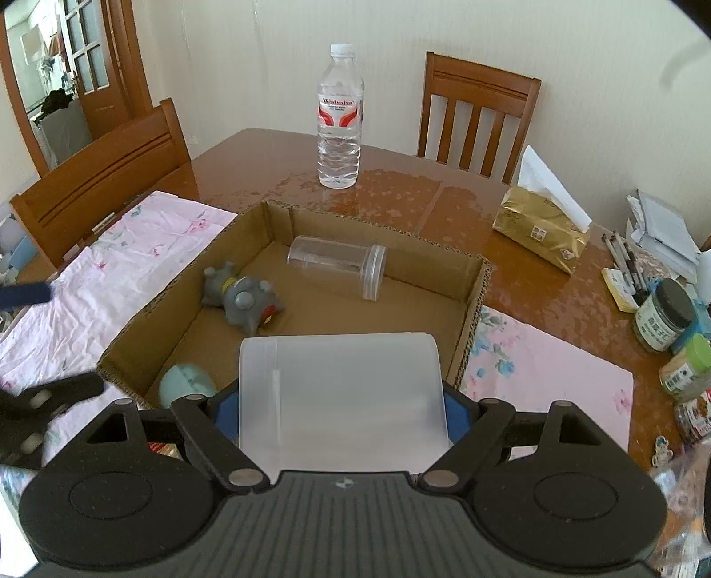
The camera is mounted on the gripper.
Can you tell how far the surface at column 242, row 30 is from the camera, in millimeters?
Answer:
1036 millimeters.
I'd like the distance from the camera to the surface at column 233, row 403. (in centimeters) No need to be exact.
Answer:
11 centimeters.
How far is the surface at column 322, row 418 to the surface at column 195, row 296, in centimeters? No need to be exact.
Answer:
24 centimeters.
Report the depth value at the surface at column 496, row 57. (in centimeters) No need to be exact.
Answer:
78 centimeters.
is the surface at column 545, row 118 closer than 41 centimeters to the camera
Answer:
No.
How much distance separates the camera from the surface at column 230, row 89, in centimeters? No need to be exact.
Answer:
131 centimeters.
